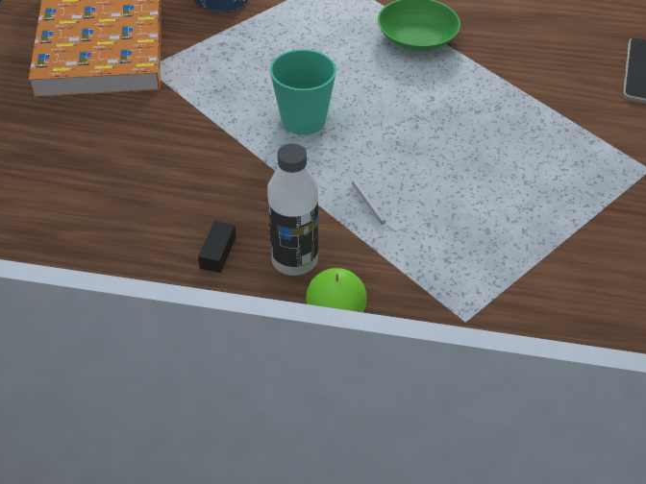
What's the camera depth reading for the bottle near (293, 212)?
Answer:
roughly 93.6 cm
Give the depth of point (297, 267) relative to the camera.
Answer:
roughly 100.3 cm
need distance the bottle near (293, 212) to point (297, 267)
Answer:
roughly 9.0 cm
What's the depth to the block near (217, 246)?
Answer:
roughly 101.4 cm
